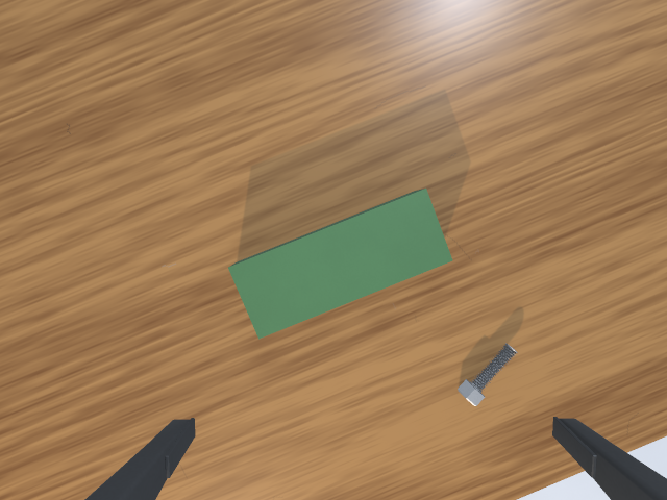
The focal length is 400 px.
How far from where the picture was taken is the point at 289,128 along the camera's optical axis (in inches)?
8.19

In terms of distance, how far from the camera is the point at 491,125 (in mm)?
213

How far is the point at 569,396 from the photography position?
22.9 centimetres

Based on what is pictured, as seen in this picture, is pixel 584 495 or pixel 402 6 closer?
pixel 402 6

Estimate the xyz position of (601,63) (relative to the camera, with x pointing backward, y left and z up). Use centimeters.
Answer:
(-21.3, -14.2, 9.9)

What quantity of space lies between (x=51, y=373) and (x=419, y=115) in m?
0.237

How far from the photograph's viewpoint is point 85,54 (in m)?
0.200

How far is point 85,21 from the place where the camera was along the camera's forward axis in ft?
0.652

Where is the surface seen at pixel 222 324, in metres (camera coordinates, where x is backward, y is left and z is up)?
(-0.216, 0.059, -0.040)

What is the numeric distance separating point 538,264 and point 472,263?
3.7 centimetres

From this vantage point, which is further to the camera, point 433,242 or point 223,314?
point 223,314

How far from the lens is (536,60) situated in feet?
0.692

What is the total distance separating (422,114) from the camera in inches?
8.29

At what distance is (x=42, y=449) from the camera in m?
0.217

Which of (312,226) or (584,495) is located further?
(584,495)

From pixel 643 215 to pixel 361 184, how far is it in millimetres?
157

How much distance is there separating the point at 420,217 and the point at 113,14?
0.181 m
